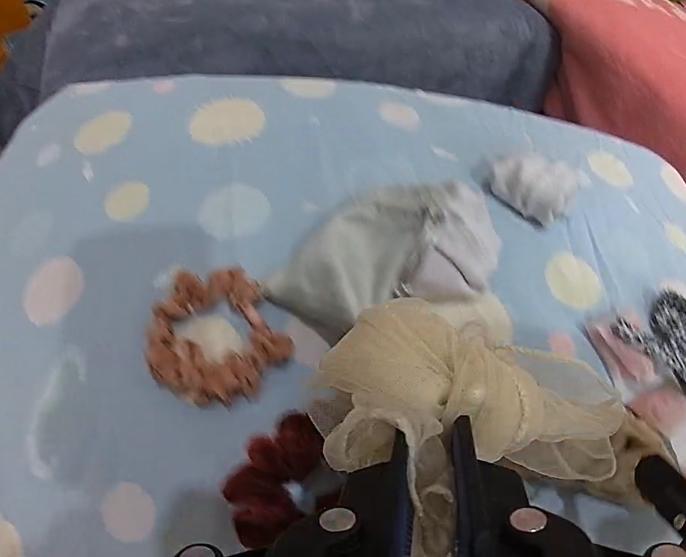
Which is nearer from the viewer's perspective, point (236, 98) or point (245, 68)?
point (236, 98)

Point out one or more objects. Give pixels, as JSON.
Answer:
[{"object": "cream mesh stocking", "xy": [470, 393]}]

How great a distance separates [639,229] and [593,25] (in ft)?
1.290

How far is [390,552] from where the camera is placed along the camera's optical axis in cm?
6.9

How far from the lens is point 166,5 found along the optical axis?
17.26 inches

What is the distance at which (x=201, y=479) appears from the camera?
0.197 m

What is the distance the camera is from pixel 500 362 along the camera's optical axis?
0.422ft

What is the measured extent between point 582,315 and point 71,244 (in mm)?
337

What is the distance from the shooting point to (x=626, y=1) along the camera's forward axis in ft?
1.946

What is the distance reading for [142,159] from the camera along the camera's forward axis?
1.019 ft

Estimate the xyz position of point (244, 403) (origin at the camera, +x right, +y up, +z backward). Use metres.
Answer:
(-0.051, -0.061, -0.220)

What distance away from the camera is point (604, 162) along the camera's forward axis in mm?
370

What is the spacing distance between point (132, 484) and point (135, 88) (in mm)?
328

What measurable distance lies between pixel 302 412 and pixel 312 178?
6.56 inches

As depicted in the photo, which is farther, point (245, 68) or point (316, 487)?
point (245, 68)

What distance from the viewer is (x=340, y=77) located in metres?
0.501

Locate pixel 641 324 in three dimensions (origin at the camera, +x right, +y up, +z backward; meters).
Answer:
(0.204, -0.030, -0.268)

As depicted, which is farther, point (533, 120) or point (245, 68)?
point (245, 68)
